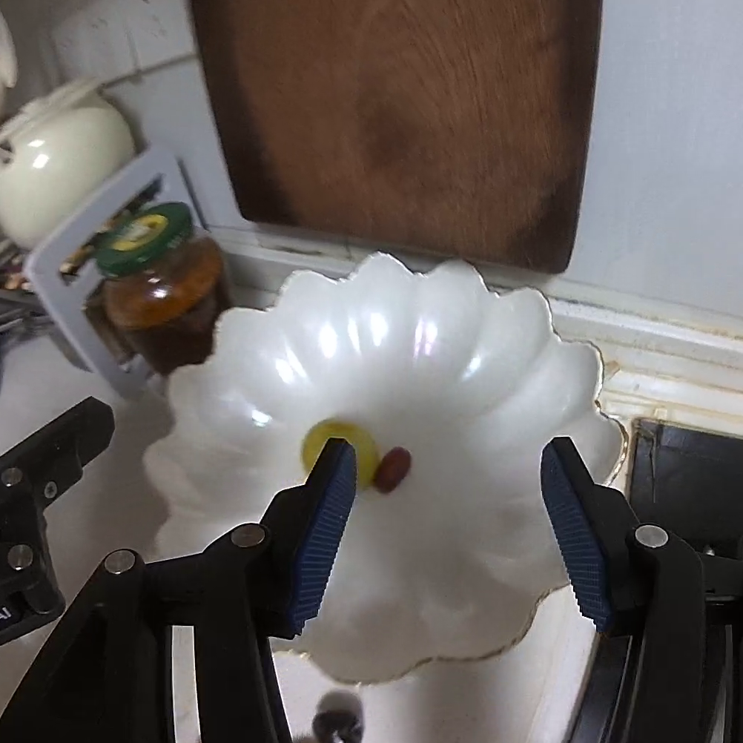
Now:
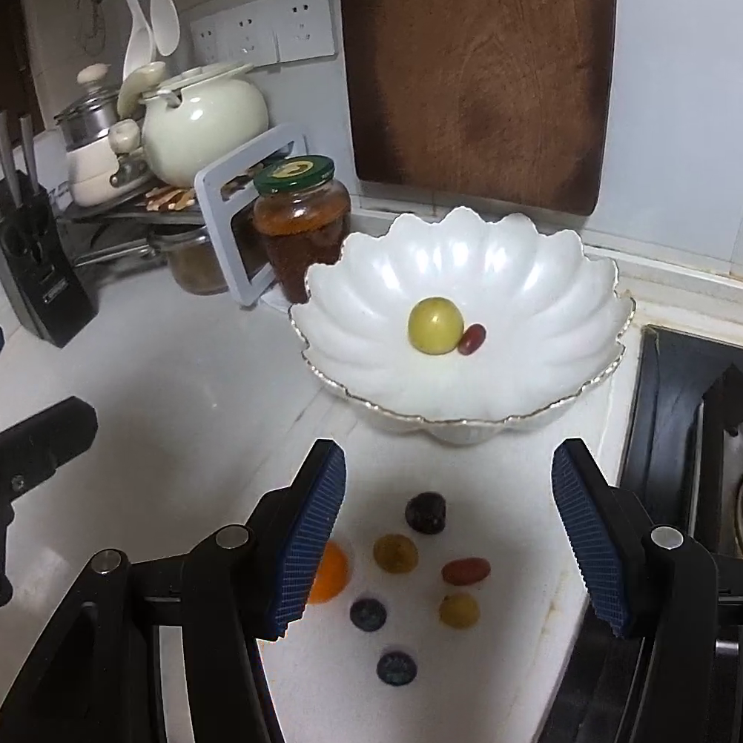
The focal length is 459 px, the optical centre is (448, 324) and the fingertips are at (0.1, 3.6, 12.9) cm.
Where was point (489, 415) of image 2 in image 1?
[415, 603]
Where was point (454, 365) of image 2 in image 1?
[369, 512]
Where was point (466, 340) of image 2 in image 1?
[385, 472]
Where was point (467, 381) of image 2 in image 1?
[386, 539]
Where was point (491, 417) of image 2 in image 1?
[417, 612]
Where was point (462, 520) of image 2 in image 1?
[383, 732]
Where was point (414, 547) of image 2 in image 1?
out of view
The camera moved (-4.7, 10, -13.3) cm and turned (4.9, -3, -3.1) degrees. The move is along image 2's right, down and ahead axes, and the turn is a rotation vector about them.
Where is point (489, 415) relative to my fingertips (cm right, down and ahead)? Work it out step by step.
In image 1: (415, 603)
Lens distortion: too large to triangulate
Depth ≈ 34.9 cm
Right of the camera = (x - centre x) * depth / focal length = (489 - 448) * 34.9 / 459 = 3.1 cm
Down from the camera = (y - centre y) * depth / focal length = (415 - 324) * 34.9 / 459 = 6.9 cm
Offset = (right, down, depth) - fingertips = (3.1, 6.9, 34.9) - (0.1, 3.6, 12.9) = (3.0, 3.3, 22.0) cm
Between the fingers? no
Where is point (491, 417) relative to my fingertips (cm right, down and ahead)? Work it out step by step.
In image 1: (417, 612)
Lens distortion: too large to triangulate
Depth ≈ 34.7 cm
Right of the camera ≈ 3.3 cm
Down from the camera ≈ 7.2 cm
Offset = (right, down, depth) - fingertips = (3.3, 7.2, 34.7) - (0.1, 3.6, 12.9) = (3.2, 3.6, 21.8) cm
Between the fingers? no
